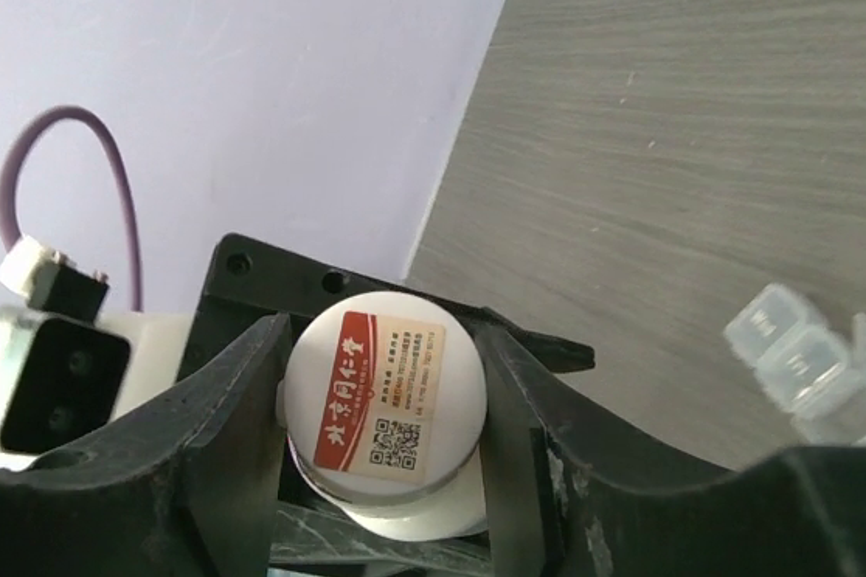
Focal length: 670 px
Straight-line range from the fingertips to the round white cap at 384,402: 2.5 centimetres.
The TCP must translate sideways to align with the container at 821,368, by 20.2 centimetres right.
